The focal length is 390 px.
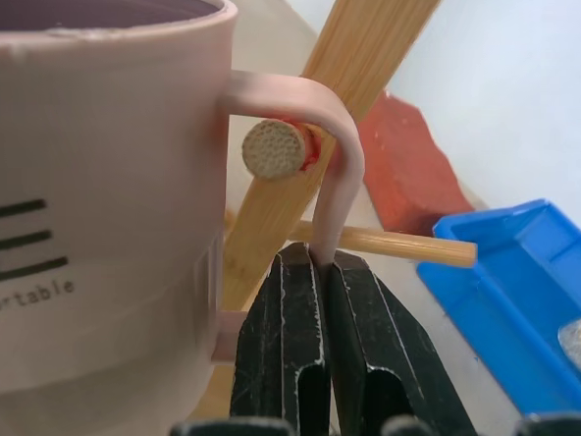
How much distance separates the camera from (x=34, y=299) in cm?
6.1

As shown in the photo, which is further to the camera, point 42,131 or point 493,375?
point 493,375

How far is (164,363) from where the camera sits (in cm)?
8.8

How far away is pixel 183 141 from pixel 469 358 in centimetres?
32.4

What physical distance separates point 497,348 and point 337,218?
0.292 m

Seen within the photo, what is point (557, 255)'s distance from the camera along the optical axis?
1.477 ft

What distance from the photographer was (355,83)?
0.341 feet

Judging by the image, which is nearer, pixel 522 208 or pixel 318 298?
pixel 318 298

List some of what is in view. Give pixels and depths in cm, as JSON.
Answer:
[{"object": "red-marked peg", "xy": [275, 149], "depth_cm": 7.3}]

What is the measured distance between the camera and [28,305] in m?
0.061

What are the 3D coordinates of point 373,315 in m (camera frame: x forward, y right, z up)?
(0.066, 0.014, -0.017)

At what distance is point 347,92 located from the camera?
0.347 ft

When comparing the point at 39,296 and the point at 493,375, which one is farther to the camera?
the point at 493,375

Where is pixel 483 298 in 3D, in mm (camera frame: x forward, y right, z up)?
(310, 154, -64)

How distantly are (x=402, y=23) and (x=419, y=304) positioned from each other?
0.285 m

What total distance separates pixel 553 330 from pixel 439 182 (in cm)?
18.6

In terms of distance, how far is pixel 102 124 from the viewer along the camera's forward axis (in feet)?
0.196

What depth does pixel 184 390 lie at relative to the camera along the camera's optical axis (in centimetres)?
9.9
